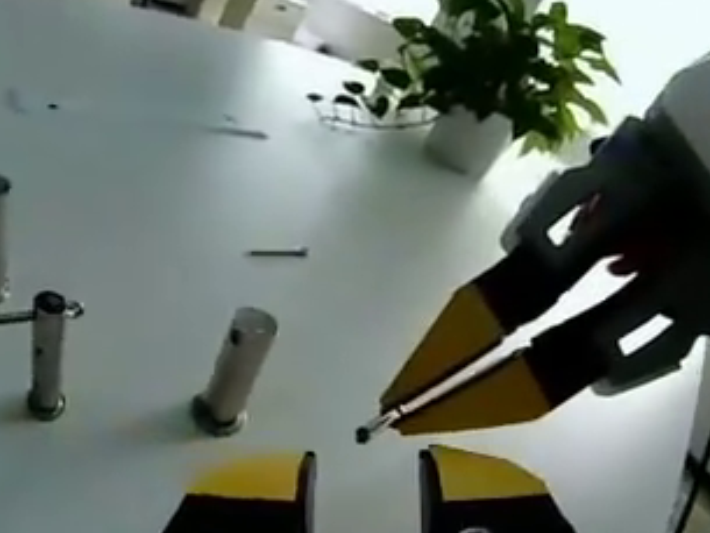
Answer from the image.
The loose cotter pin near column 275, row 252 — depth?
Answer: The loose cotter pin near column 275, row 252 sits about 37.2 centimetres away.
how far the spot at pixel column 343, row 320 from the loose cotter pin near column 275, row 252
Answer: I'd say 7.6 centimetres.
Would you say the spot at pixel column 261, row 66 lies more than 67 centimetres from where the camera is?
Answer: yep
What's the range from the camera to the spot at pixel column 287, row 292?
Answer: Depth: 33.8 centimetres.
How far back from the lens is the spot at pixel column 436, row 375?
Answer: It's about 14.7 centimetres away.
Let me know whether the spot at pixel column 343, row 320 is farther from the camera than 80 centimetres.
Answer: nope
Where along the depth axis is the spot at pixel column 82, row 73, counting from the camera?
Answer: 47.5 centimetres or so.
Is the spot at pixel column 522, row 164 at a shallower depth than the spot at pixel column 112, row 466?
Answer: nope
